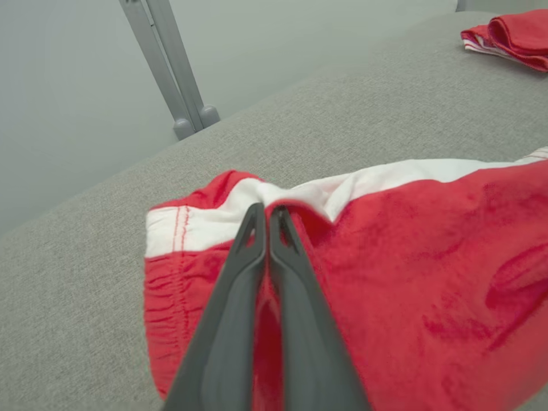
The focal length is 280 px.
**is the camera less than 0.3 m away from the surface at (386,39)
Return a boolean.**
false

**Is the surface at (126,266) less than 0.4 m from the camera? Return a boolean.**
true

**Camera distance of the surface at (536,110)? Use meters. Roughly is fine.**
0.27

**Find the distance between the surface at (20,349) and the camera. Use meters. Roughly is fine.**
0.18

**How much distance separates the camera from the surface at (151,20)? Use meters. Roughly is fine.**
0.46

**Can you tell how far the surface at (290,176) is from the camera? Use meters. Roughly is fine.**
0.25

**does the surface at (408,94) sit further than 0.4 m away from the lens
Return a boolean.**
false

